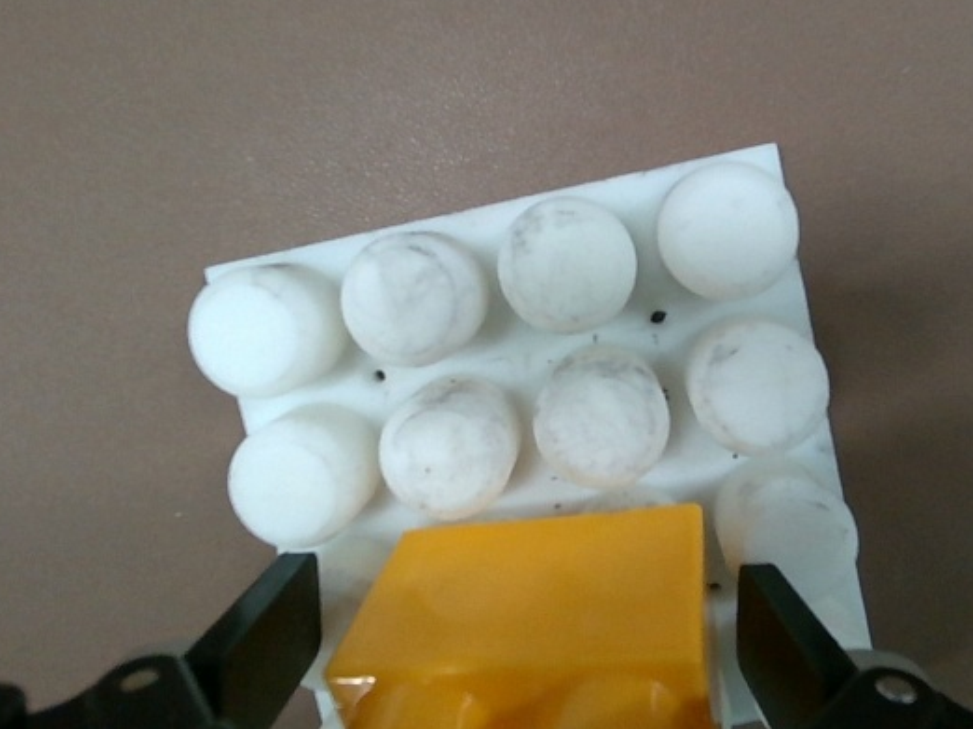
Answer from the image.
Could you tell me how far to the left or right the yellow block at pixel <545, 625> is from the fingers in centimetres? 0.4 centimetres right
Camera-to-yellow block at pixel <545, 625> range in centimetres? 11.9 centimetres
